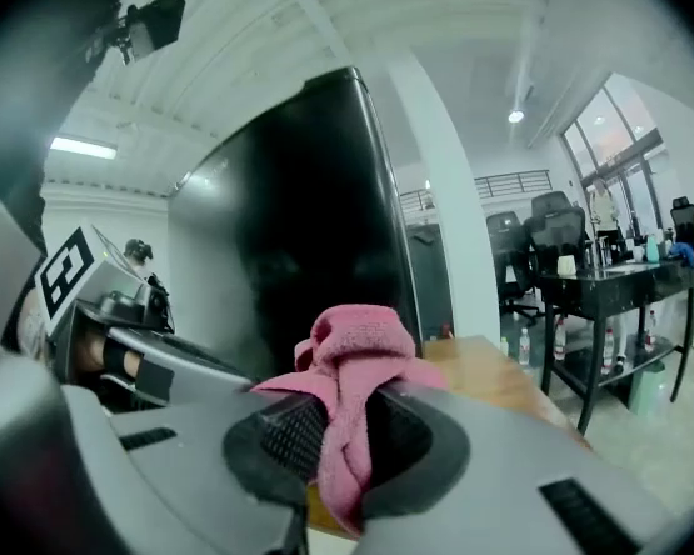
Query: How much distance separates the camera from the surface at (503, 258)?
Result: 1.51 metres
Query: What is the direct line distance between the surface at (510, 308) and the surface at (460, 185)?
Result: 1.76 metres
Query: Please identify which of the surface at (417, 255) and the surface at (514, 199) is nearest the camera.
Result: The surface at (417, 255)
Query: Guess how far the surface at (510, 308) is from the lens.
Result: 1.72 metres
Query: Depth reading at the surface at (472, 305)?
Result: 0.84 metres
